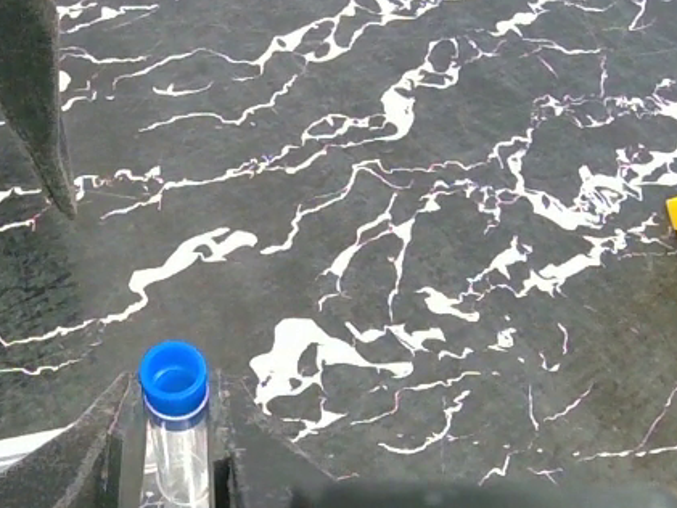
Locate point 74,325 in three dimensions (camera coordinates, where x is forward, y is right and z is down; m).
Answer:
(0.222, -0.088, 0.024)

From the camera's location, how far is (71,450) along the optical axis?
9.1cm

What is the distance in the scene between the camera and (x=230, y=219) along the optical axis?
0.875 ft

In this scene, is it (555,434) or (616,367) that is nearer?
(555,434)

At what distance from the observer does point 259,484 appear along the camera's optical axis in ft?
0.265

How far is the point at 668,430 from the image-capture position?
0.862 ft

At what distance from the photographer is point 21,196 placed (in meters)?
0.246

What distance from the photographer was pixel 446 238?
0.949 feet

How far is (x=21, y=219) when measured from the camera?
0.241 m

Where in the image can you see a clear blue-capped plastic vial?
(174,381)

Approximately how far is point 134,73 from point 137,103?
0.064 ft

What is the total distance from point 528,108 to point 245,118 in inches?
5.41

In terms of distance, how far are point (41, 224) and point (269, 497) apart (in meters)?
0.198

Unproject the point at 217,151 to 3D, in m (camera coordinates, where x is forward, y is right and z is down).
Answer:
(0.285, -0.050, -0.042)

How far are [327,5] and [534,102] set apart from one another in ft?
0.364

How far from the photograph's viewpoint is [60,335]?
0.717 feet

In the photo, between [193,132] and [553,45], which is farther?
[553,45]

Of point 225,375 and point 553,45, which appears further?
point 553,45
